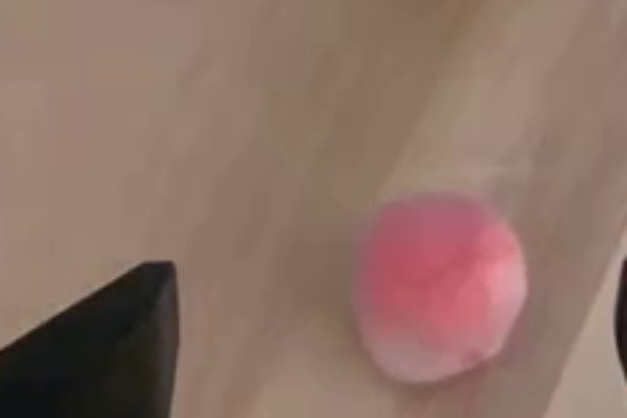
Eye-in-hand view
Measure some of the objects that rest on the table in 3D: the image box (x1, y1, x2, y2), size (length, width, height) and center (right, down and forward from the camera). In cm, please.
pink pom-pom ball: [356, 193, 527, 383], [2.9, 2.6, 2.6], [2.0, 1.4, 15.3] cm

